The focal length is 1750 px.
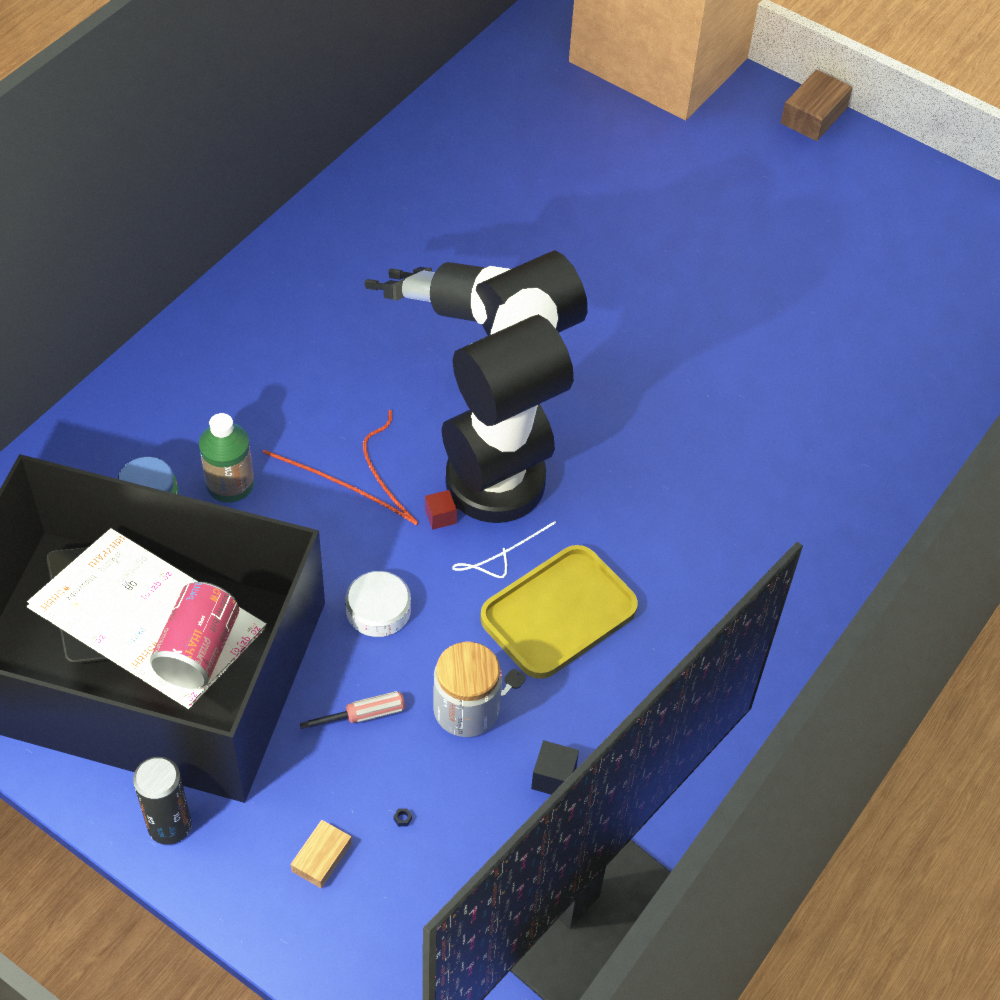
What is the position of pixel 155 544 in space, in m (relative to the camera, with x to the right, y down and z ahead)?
(-0.452, 0.058, 2.288)

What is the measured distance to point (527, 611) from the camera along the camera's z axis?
230.0cm

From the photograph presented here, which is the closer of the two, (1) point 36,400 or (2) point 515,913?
(2) point 515,913

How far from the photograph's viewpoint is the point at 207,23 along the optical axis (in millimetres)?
2318

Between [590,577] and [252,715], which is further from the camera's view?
[590,577]

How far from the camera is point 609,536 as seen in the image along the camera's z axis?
93.62 inches

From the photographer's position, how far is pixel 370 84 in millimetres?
2754

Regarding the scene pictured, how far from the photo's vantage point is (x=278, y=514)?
2.379 meters

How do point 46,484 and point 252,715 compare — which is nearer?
point 252,715

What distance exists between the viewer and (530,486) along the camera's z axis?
7.804 ft

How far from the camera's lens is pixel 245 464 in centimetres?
234.2

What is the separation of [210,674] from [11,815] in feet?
3.340

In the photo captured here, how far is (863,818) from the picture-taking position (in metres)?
2.952

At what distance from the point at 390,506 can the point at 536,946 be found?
65.3 cm

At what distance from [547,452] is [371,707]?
16.51 inches

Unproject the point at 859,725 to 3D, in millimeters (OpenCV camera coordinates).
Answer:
(428, 268, 2078)

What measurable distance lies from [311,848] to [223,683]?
26.5 cm
